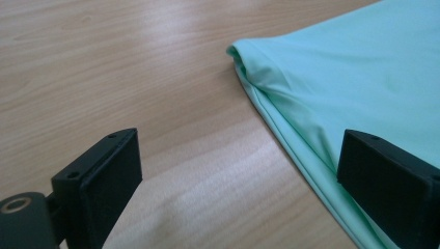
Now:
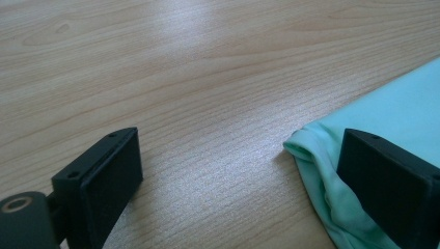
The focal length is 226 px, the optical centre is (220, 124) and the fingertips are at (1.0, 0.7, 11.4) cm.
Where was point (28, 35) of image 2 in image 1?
[64, 24]
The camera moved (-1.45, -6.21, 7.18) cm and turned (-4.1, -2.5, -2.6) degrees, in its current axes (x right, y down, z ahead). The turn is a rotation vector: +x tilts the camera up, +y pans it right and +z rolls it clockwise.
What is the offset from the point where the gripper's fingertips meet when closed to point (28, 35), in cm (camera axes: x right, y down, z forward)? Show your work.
In image 1: (64, 24)
Lens distortion: small
Without the rotation = (64, 24) rotated by (4.1, 2.5, 2.6) degrees = (78, 0)
Parallax in x = 78 − 28 = 50 px
Pixels from centre = 78 − 220 = -142 px
Depth = (focal length × move right − pixels from centre × move ahead) / parallax = (226 × (-1.45) − (-142) × 7.18) / 50 = (-327.7 − (-1019.56)) / 50 = 691.86 / 50 = 13.8 cm
Right of the camera = (x − centre x) × depth / focal length = (28 − 220) × 13.8 / 226 = -11.7 cm
Down from the camera = (y − centre y) × depth / focal length = (35 − 124) × 13.8 / 226 = -5.4 cm
From the fingertips = (right, down, depth) − fingertips = (-11.7, -5.4, 13.8) − (1.0, 0.7, 11.4) = (-12.7, -6.1, 2.4) cm
If I closed now, would that point be between the fingertips? no
